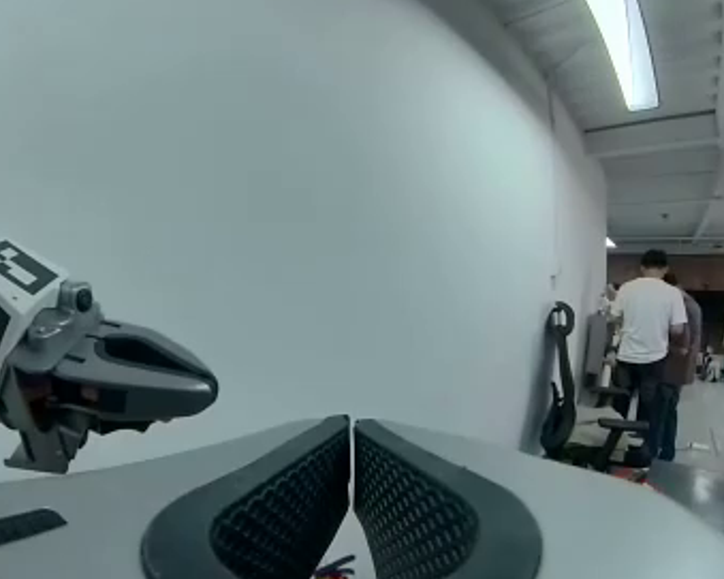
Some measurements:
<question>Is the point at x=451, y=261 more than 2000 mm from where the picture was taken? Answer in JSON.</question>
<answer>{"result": false}</answer>
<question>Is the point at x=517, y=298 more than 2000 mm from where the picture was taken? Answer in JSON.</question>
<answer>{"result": false}</answer>
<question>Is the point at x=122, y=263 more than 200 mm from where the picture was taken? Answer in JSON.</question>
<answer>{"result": true}</answer>
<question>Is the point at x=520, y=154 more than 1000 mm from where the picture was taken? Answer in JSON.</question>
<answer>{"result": true}</answer>
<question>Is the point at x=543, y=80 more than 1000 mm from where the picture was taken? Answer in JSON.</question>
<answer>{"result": true}</answer>
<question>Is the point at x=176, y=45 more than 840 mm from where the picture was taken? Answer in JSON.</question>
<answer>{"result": false}</answer>
